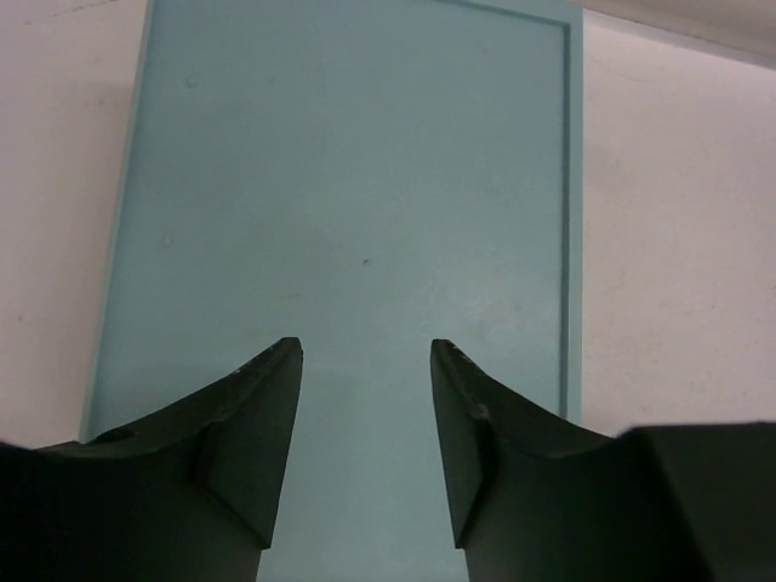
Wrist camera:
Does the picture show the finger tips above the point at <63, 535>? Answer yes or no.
yes
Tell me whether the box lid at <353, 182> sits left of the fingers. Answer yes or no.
yes
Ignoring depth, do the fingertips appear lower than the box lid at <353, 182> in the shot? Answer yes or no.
yes
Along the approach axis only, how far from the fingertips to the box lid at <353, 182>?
approximately 4.3 in
